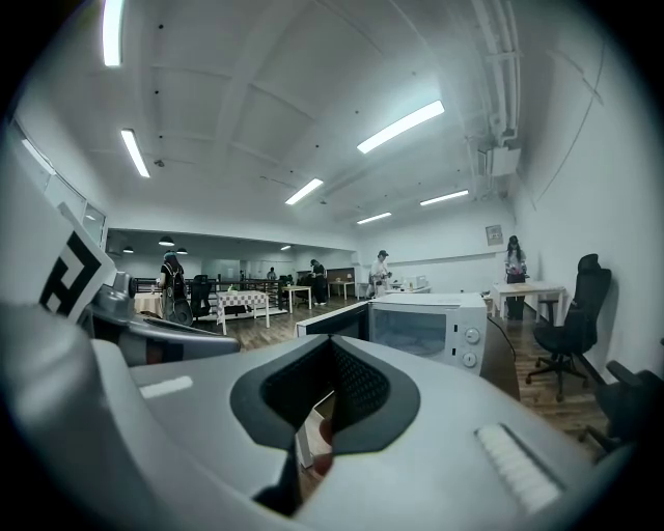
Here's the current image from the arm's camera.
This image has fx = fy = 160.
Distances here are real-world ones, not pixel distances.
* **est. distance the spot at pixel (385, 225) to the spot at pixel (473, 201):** 3.1 m.
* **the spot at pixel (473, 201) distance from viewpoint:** 3.5 m.
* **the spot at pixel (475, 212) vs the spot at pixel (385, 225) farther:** The spot at pixel (385, 225).
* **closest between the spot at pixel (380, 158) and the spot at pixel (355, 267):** The spot at pixel (380, 158).
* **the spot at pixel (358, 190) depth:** 4.1 m.
